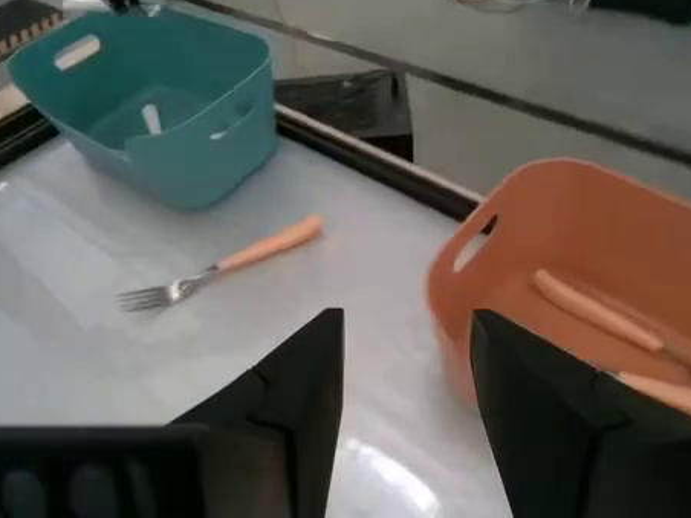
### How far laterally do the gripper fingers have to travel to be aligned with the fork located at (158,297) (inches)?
left: 8.1

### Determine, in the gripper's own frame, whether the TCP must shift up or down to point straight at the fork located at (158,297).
down

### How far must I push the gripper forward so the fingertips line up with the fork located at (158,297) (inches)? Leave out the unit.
13.1

